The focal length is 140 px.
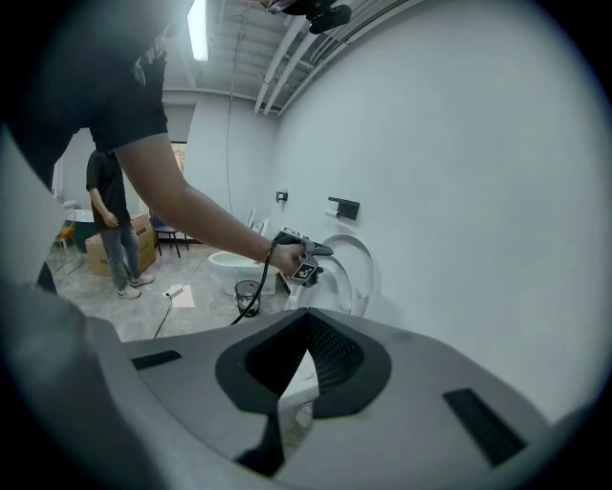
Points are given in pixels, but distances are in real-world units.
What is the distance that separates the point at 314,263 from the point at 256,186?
271.7 cm

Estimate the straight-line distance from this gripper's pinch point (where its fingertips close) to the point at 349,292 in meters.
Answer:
0.39

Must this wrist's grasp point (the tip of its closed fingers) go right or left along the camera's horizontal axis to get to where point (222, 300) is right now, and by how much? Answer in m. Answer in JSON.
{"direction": "left", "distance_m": 0.896}

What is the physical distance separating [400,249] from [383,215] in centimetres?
17.5

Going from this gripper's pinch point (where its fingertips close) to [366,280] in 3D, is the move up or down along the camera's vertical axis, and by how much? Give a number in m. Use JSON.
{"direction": "down", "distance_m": 0.093}

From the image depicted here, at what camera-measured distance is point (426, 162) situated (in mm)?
450

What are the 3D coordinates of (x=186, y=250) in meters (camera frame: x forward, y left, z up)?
(2.095, 2.143, -0.196)

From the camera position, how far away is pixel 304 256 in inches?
14.63

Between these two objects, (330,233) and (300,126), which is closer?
(330,233)

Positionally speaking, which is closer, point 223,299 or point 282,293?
point 223,299

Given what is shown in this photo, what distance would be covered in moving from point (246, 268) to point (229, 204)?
176.5 cm

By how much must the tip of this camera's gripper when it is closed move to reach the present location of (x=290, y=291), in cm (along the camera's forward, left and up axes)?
(148.0, 21.3, -54.1)

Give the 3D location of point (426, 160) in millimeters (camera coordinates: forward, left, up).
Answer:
(446, -470, 316)

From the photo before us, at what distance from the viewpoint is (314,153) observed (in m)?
1.22

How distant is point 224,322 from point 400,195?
154.5 cm

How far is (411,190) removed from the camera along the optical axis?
0.52 meters

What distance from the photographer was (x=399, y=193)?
56.7cm

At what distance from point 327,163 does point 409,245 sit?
84.6cm

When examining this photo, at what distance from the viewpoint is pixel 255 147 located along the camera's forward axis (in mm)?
2400

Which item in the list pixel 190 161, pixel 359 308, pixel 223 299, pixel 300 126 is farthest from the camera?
pixel 190 161

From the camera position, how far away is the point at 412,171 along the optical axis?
50.5 cm

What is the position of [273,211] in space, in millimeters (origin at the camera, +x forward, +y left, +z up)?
(2263, 570, 449)

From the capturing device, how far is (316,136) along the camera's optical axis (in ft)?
3.88

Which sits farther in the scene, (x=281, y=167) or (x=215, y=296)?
(x=281, y=167)

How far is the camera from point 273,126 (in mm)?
2401

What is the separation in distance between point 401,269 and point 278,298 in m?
1.35

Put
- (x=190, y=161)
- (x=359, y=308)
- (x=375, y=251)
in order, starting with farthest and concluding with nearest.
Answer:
(x=190, y=161) > (x=375, y=251) > (x=359, y=308)
